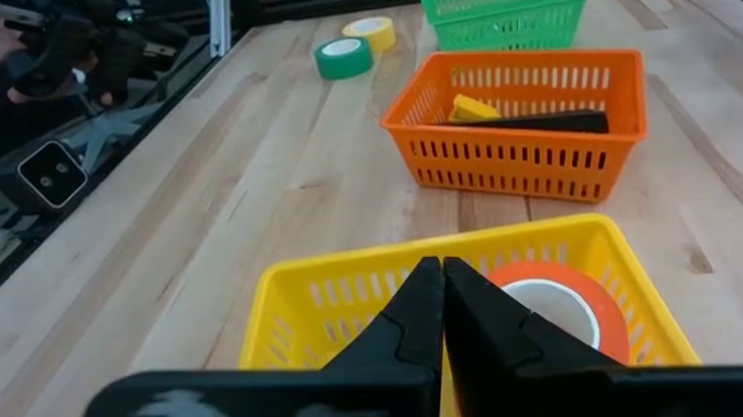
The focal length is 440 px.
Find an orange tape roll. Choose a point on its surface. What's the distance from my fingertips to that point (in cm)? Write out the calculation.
Where the fingertips would meet: at (451, 281), depth ~ 10.9 cm
Orange tape roll: at (547, 287), depth ~ 16.5 cm
Forward = object depth - fingertip depth = 16.5 - 10.9 = 5.6 cm
Right of the fingertips ~ 4.1 cm
Down from the fingertips ~ 1.2 cm
Straight-line distance = sqrt(forward**2 + right**2 + down**2) = sqrt(5.6**2 + 4.1**2 + 1.2**2) = 7.0 cm
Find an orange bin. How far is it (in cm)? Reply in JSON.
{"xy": [522, 162], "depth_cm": 25.8}
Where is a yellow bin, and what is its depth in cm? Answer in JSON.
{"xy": [325, 293], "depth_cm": 19.7}
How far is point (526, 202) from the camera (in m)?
0.28
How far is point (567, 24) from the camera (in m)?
0.41
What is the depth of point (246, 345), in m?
0.17
